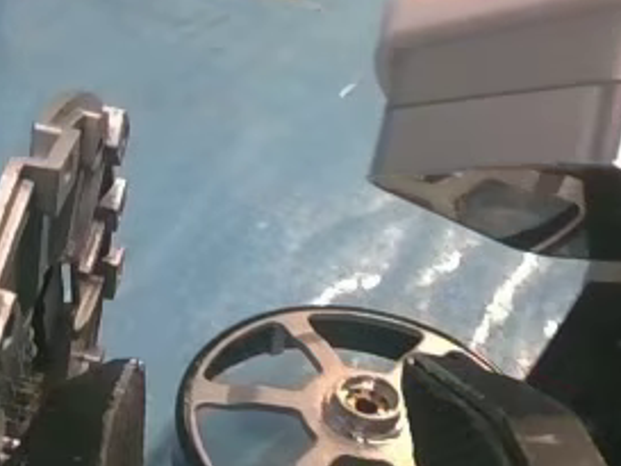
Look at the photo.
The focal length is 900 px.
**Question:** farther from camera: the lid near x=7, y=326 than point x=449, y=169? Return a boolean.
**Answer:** False

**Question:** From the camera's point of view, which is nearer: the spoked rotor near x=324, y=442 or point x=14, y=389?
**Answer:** Point x=14, y=389.

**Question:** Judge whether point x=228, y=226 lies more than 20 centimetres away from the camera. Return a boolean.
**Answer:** True

